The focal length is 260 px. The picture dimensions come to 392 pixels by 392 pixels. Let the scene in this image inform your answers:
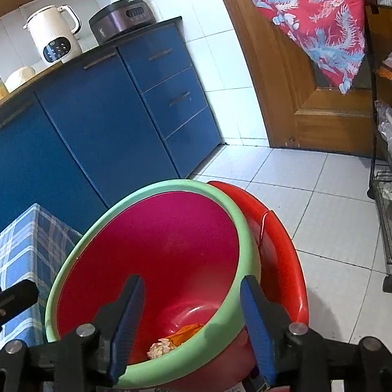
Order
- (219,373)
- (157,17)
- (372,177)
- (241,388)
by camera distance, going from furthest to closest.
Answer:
(157,17), (372,177), (241,388), (219,373)

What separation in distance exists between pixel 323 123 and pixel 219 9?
693 millimetres

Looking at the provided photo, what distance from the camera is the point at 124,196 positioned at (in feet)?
3.353

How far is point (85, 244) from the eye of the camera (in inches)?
12.74

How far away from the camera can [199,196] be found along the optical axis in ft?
0.991

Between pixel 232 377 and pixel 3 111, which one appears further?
pixel 3 111

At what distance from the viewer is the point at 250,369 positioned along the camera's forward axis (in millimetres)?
305

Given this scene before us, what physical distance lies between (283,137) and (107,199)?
86.9 centimetres

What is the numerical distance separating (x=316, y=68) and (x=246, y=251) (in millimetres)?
972

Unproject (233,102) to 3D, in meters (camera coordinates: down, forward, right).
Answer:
(-0.490, 1.256, 0.193)

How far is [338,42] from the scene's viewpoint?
1.649 feet

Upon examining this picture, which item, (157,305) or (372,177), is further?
(372,177)

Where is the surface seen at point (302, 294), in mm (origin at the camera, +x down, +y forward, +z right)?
(91, 214, 102)

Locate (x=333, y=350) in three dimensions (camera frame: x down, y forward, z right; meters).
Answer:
(0.050, 0.063, 0.046)

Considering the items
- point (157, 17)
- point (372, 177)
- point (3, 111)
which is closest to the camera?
point (3, 111)

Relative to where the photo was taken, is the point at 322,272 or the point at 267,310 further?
the point at 322,272

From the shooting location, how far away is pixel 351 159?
3.319 feet

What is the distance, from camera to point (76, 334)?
66 millimetres

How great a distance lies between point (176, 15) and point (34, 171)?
97.3cm

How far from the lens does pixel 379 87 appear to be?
57.5 centimetres

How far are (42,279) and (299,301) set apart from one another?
32.0 centimetres

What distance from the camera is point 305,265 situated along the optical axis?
0.734m

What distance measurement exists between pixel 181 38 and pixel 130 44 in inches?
12.62
